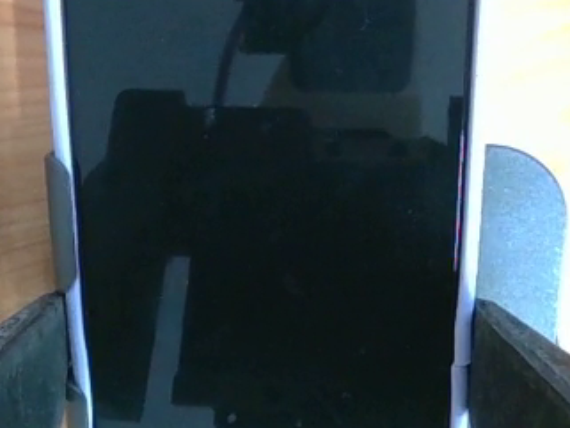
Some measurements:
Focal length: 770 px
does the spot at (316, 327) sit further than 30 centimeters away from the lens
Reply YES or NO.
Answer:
NO.
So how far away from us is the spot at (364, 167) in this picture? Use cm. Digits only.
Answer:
13.1
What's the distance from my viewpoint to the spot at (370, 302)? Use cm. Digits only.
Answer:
13.7
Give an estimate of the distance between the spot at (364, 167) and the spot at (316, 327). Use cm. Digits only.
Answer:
3.0
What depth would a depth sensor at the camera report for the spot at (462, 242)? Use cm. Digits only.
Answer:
13.4
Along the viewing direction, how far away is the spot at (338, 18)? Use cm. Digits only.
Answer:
12.5
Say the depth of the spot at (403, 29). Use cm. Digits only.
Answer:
12.5
